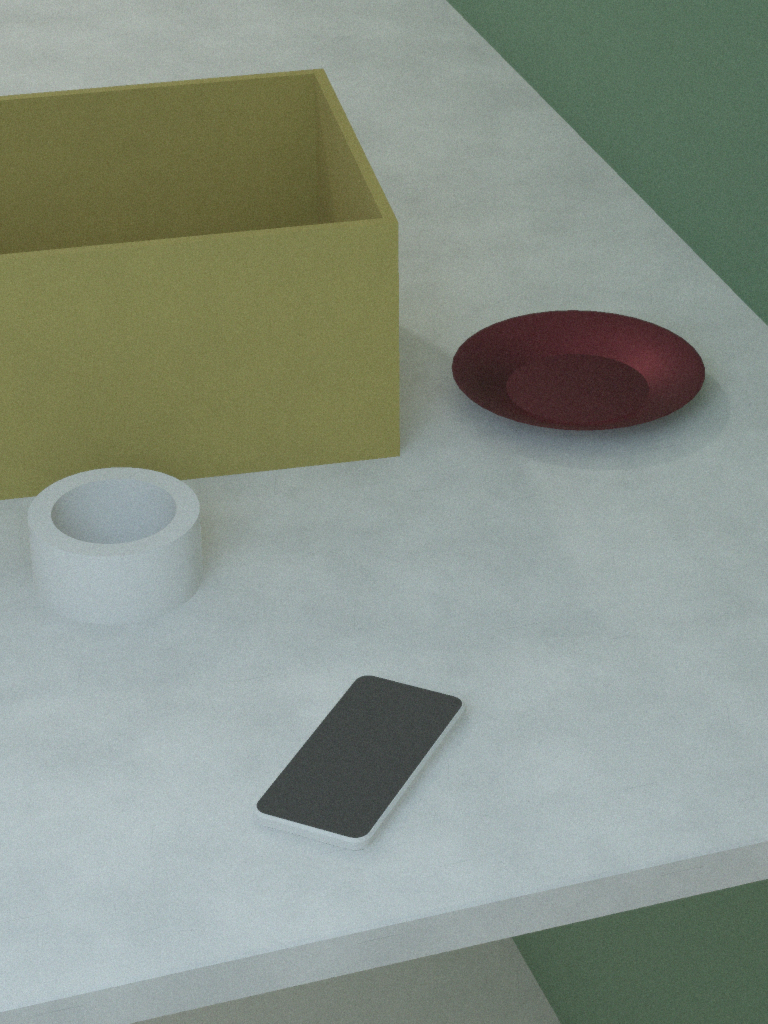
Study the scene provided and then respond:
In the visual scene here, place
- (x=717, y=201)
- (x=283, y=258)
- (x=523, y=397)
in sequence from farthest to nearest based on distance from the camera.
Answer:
(x=717, y=201) → (x=523, y=397) → (x=283, y=258)

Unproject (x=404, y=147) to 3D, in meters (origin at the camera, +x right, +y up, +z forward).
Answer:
(0.017, 0.298, 2.229)

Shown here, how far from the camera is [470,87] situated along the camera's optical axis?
2.336 m

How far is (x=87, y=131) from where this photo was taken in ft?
6.263

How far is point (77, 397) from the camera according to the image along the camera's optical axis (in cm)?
172.9

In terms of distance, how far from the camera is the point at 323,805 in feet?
4.807

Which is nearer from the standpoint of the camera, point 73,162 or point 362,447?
point 362,447

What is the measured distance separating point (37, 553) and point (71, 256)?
18.8 centimetres

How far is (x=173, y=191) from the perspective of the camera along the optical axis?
6.383ft

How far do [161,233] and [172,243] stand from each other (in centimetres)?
27.6

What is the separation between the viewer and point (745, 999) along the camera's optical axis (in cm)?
222.5

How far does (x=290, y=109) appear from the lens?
1.931 meters

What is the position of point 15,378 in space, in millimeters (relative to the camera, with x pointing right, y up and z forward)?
(-232, 84, 1713)

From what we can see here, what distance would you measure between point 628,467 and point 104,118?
44.9 cm

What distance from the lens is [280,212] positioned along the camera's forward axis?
197.1cm

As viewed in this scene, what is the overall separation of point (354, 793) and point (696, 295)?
0.655 meters

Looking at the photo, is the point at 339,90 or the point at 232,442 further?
the point at 339,90
